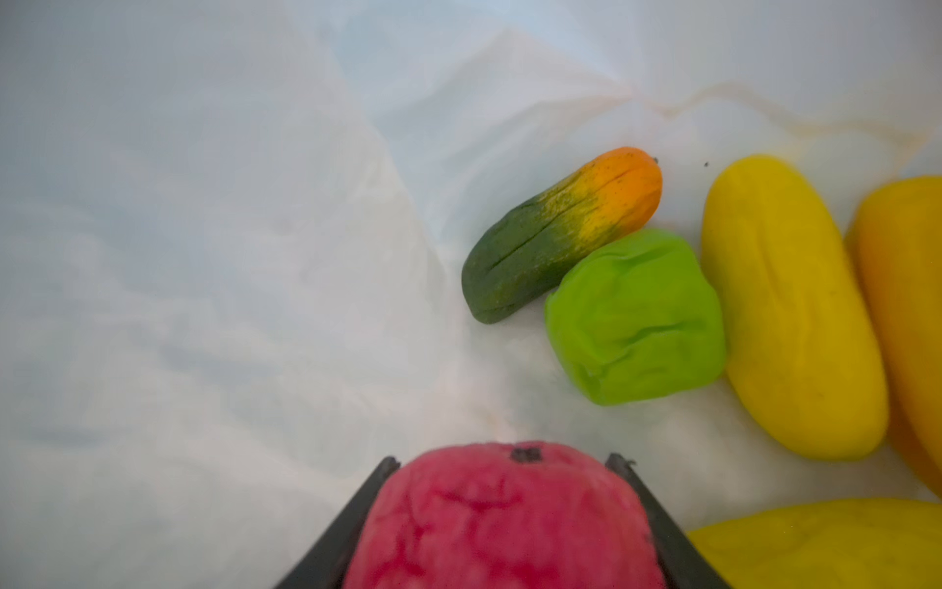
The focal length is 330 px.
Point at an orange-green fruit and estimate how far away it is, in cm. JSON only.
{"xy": [600, 203], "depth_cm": 16.5}
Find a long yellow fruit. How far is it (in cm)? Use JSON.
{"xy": [875, 242], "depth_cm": 13.9}
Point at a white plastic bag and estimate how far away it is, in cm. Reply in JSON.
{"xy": [286, 340], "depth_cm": 24.8}
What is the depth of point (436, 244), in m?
0.24
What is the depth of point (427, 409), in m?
0.20
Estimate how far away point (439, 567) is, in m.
0.06
